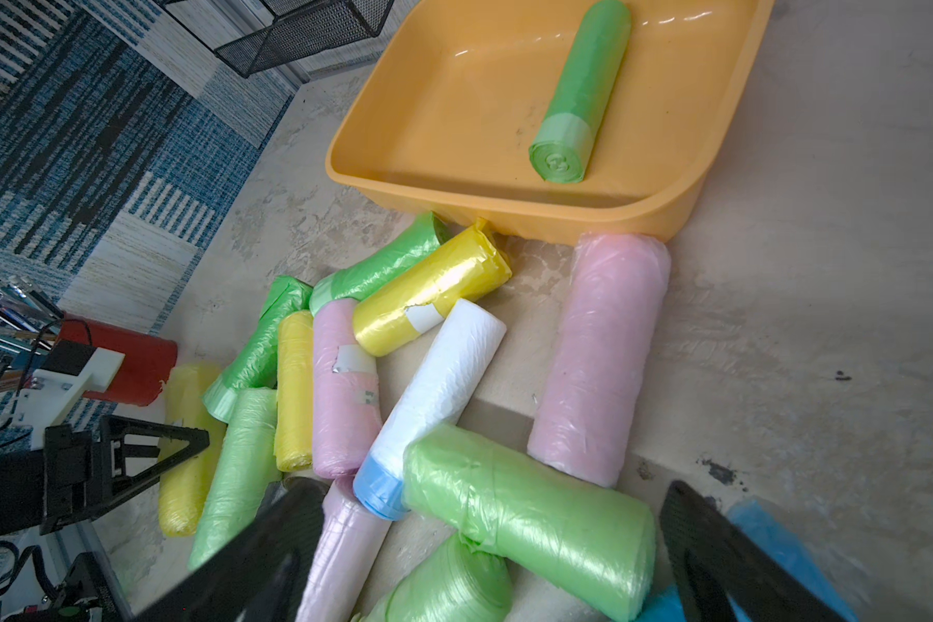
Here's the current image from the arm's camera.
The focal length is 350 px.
[request] Which piece, right or left, would the pink roll at pixel 597,355 land in if the picture were sliced top to bottom at a point between the yellow roll at pixel 188,387 and the pink roll at pixel 597,355? Answer in JSON.
[reply] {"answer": "right"}
[request] Gust hitting the yellow roll at pixel 188,387 on its outward-facing side: would it move right or left in the photo? Answer in JSON.
[reply] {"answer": "right"}
[request] With one ping from a sonar on the camera, would it pick up the echo off the yellow roll at pixel 188,387 after the one off the pale green roll at pixel 527,517? Answer in JSON.
[reply] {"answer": "yes"}
